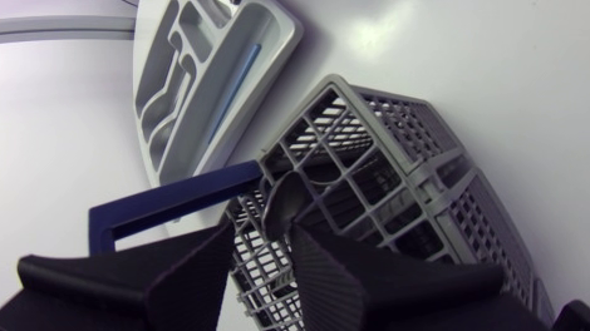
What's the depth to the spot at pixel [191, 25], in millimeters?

Roughly 368 mm

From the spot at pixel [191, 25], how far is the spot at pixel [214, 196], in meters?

Roughly 0.351 m

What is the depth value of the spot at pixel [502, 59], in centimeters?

Roughly 14.6 cm

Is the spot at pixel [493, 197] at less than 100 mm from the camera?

Nope

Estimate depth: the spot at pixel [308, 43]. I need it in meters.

Roughly 0.261 m

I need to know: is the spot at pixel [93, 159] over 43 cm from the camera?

Yep

